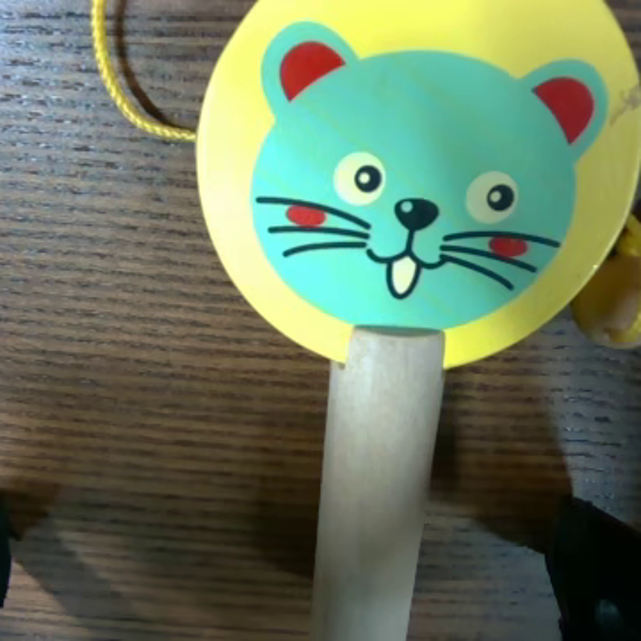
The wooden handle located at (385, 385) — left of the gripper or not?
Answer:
Nope
